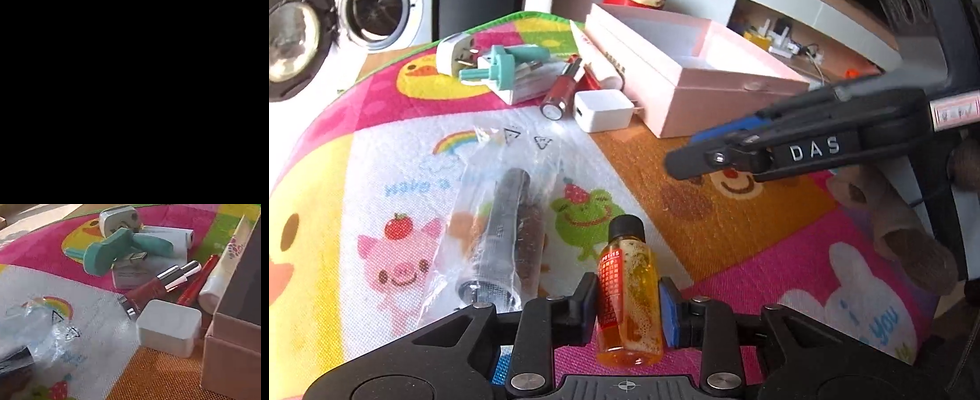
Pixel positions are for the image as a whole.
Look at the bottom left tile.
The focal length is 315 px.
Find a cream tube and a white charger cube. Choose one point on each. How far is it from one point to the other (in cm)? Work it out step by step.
Cream tube: at (226, 260), depth: about 25.9 cm
White charger cube: at (170, 327), depth: about 22.3 cm
Offset in the image plane: about 8.3 cm
Depth offset = 25.9 - 22.3 = 3.6 cm
Total distance = sqrt(offset in the image plane^2 + depth offset^2) = sqrt(8.3^2 + 3.6^2) = 9.0 cm
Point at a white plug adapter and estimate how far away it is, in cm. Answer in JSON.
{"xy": [119, 220], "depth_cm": 33.5}
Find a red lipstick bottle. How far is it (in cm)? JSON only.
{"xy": [159, 287], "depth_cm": 25.4}
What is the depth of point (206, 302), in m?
0.246
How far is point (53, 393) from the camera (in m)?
0.218
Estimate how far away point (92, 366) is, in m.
0.233
